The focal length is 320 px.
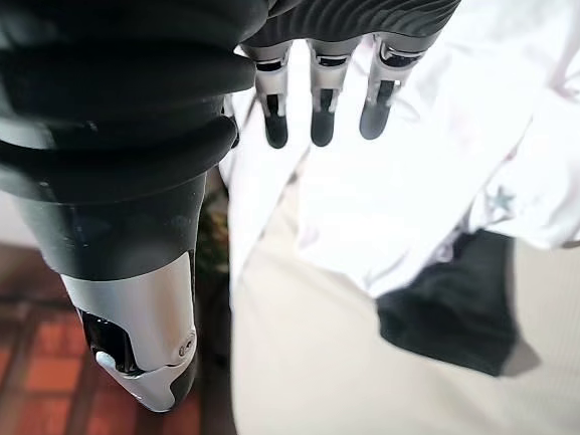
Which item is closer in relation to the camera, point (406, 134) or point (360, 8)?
point (360, 8)

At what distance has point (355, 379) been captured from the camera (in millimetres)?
387

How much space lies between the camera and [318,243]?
0.411 m

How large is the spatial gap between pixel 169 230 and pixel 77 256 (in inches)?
0.73

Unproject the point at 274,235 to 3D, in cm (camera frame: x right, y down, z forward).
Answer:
(-2.7, 3.2, 58.9)

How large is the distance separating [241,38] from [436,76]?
0.273 metres

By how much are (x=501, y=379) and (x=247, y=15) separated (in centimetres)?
34.1

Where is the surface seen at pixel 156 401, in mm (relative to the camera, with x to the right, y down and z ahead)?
(-42, 58, 98)

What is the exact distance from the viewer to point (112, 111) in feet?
0.155

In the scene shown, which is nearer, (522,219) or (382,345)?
(522,219)

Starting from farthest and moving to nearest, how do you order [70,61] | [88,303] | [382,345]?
[382,345]
[88,303]
[70,61]

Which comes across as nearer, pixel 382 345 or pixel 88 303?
pixel 88 303

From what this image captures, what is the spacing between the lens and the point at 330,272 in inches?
17.03

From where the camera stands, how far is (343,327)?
0.402m

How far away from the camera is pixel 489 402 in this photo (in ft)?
0.959

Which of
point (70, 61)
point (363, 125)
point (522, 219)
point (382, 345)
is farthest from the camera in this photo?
point (382, 345)

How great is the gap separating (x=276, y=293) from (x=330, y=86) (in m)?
0.451

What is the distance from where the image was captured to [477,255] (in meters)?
0.279

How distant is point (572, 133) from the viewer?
0.225 metres

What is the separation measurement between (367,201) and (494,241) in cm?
11.8

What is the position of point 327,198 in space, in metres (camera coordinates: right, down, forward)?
(0.046, -0.024, 0.389)

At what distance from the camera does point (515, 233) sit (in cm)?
25.8

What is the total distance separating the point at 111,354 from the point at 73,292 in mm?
21
